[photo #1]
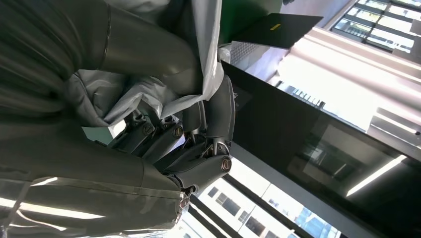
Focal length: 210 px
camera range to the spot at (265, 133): 12.4 inches
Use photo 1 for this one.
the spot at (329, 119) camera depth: 12.9 inches
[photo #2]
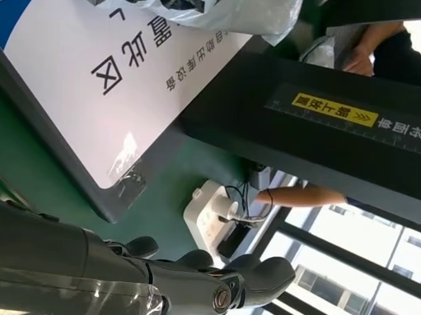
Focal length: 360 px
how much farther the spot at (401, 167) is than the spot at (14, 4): 3.7 inches
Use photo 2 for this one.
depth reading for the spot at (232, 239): 27.2 inches
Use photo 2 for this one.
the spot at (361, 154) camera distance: 14.3 inches
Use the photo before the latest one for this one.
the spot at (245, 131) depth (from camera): 12.5 inches
